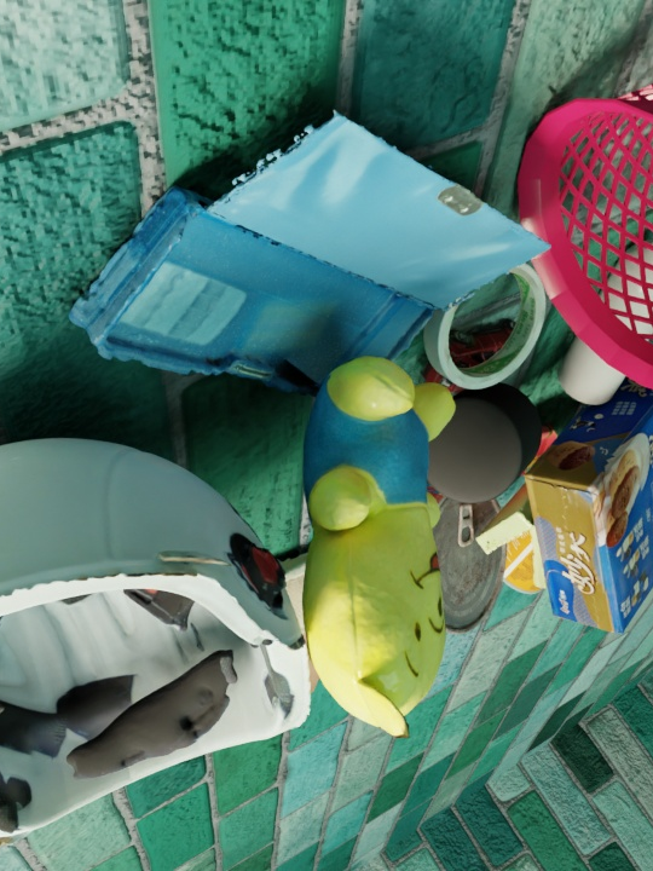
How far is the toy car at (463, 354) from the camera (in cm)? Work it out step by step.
Edges: (503, 318), (444, 386)
True size ~ 6.5 cm
Apparent size = sqrt((503 - 444)**2 + (386 - 318)**2) = 90 px
Focal length ~ 1110 px
Depth = focal length * true size / apparent size = 1110 * 6.5 / 90 = 80.2 cm
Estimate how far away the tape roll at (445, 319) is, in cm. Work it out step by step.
Edges: (430, 365), (547, 299)
True size ~ 9.0 cm
Apparent size = sqrt((547 - 430)**2 + (365 - 299)**2) = 134 px
Depth = focal length * true size / apparent size = 1110 * 9.0 / 134 = 74.6 cm
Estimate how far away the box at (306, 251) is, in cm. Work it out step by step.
Edges: (106, 263), (540, 330)
True size ~ 23.7 cm
Apparent size = sqrt((540 - 106)**2 + (330 - 263)**2) = 439 px
Depth = focal length * true size / apparent size = 1110 * 23.7 / 439 = 59.9 cm
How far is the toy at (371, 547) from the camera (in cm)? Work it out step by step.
Edges: (383, 357), (366, 723)
True size ~ 21.5 cm
Apparent size = sqrt((383 - 366)**2 + (723 - 357)**2) = 366 px
Depth = focal length * true size / apparent size = 1110 * 21.5 / 366 = 65.2 cm
